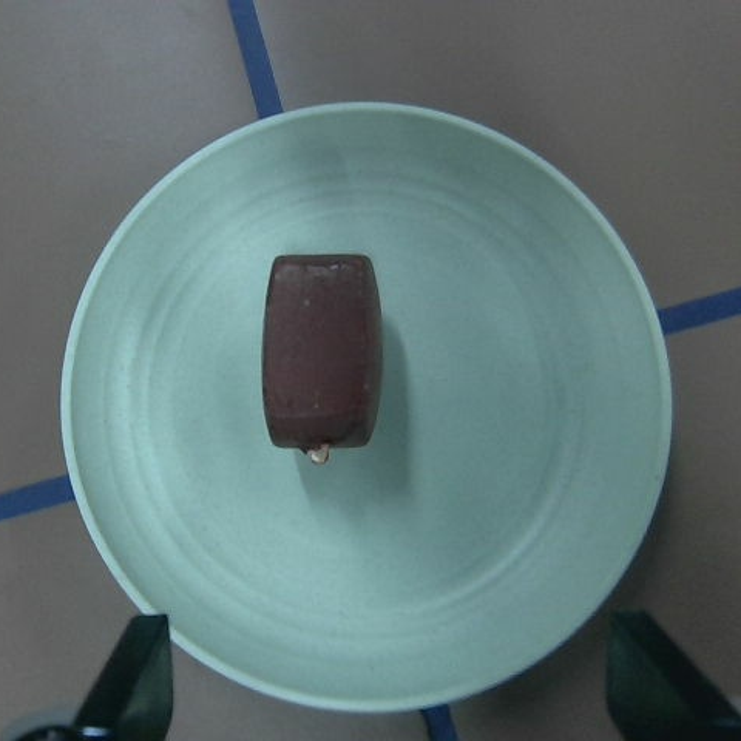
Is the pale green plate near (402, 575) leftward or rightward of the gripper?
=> Right.
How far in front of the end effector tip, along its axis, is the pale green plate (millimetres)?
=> 82 mm.
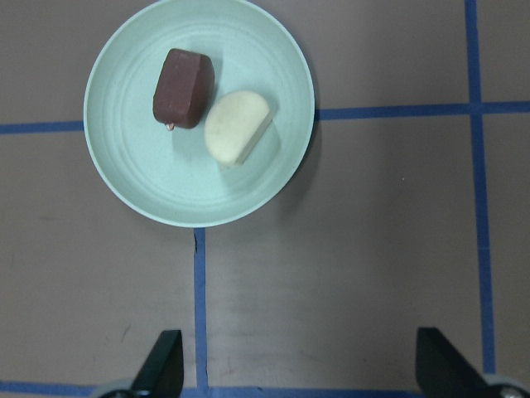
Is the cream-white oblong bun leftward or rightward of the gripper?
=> Left.
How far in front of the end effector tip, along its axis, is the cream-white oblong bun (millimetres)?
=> 156 mm.
